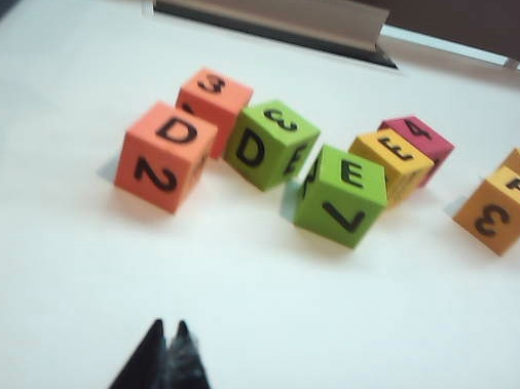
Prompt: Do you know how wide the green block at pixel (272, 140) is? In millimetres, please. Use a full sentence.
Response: The true width of the green block at pixel (272, 140) is 68 millimetres.

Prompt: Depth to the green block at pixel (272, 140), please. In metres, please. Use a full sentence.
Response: Relative to the camera, the green block at pixel (272, 140) sits at a depth of 0.357 metres.

